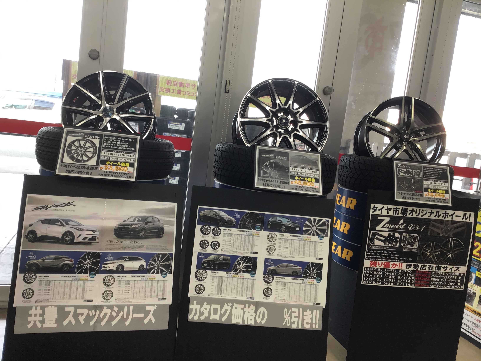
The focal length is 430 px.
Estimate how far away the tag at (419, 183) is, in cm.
221.2
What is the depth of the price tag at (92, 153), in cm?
173.2
